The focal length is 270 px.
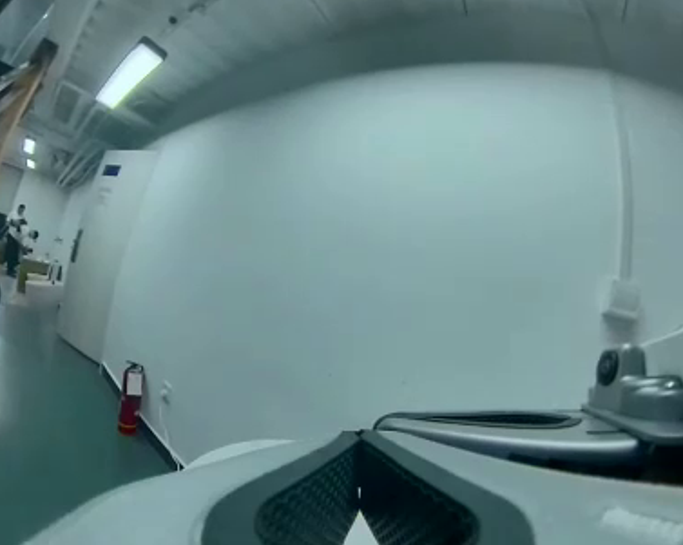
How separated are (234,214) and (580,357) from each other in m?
1.477

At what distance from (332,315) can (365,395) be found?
283 millimetres

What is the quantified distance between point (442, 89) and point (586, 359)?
3.392 feet

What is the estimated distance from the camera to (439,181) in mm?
836

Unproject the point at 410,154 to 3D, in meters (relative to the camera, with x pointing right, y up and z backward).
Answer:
(0.235, 0.419, -0.913)

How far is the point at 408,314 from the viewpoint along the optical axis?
783mm

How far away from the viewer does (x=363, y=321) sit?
850mm

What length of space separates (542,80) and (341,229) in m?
0.920

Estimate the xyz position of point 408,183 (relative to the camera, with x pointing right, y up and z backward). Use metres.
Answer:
(0.222, 0.303, -0.890)

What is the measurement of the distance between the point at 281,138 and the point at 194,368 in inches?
47.51

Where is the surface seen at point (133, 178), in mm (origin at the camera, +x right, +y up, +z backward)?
(-1916, 894, -2184)

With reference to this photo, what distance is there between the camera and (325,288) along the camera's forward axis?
0.950m

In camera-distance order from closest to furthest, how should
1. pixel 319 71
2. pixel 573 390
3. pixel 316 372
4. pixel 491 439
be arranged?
1. pixel 491 439
2. pixel 573 390
3. pixel 316 372
4. pixel 319 71

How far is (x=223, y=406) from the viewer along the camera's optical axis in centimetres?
107.9

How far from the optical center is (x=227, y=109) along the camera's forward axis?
5.588 feet

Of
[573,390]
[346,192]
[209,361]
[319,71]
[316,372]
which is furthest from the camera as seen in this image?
[319,71]

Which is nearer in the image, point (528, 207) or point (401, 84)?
point (528, 207)

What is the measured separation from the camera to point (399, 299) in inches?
31.83

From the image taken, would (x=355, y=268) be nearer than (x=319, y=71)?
Yes

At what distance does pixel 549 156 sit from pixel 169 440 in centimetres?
213.9

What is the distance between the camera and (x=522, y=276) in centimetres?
64.9

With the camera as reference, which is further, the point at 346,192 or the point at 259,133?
the point at 259,133

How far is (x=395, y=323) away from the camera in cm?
79.6
